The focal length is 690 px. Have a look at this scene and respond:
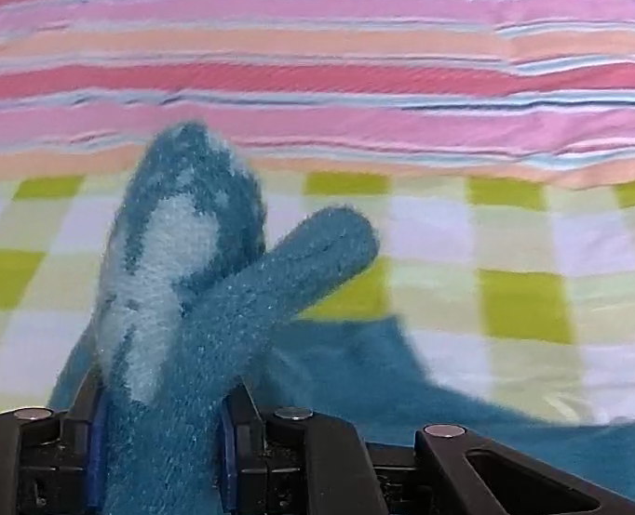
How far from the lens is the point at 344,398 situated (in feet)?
1.095

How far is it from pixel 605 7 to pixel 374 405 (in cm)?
52.0

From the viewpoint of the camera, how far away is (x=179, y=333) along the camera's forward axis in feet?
0.398

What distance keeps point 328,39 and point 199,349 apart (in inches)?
21.28

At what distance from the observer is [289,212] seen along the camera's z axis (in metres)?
0.450

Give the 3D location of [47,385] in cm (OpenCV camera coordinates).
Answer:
(-14.8, 7.3, 36.2)

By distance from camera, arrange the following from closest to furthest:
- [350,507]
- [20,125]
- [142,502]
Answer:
[350,507], [142,502], [20,125]

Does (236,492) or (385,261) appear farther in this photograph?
(385,261)

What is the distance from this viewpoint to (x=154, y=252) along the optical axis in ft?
0.424

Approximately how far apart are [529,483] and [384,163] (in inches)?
16.49

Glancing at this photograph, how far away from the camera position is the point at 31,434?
9.0 centimetres

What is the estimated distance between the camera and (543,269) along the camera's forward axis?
419mm

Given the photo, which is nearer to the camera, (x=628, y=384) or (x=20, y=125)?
(x=628, y=384)

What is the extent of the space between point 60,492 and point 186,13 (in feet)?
2.150

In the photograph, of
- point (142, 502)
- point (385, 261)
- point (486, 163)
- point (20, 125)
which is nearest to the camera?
point (142, 502)

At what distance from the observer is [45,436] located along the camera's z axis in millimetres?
92

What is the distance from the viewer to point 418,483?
91 millimetres

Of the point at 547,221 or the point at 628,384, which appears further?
the point at 547,221

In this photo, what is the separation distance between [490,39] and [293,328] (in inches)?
14.83

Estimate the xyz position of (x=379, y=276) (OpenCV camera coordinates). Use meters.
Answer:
(0.037, 0.011, 0.408)

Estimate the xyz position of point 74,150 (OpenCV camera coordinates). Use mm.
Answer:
(-191, -85, 523)

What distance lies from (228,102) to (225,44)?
98 millimetres

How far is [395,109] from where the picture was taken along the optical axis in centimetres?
53.7
